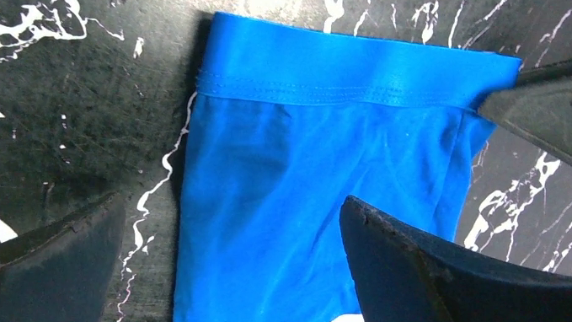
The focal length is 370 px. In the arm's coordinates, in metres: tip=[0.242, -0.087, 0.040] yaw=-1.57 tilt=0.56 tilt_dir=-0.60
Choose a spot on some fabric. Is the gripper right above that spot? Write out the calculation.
Fabric: at (334, 116)
Going straight down, the gripper lands at: (217, 181)
Gap right in the picture: about 0.057 m
Gap up in the picture: about 0.025 m
Picture right, in the arm's axes = (cos(yaw), sin(yaw)) = (cos(-1.57), sin(-1.57)) = (0.001, -1.000)
Picture up, in the arm's axes = (-sin(yaw), cos(yaw)) = (1.000, 0.001)
Move = gap right * picture right + gap up * picture up = 0.057 * (0.001, -1.000) + 0.025 * (1.000, 0.001) = (0.025, -0.057) m
Target = tip + move = (0.242, -0.087) + (0.025, -0.057) = (0.267, -0.144) m
Length of the move = sqrt(0.025^2 + (-0.057)^2) = 0.062 m
Lined up (within 0.02 m)? 0.062 >= 0.02, so no
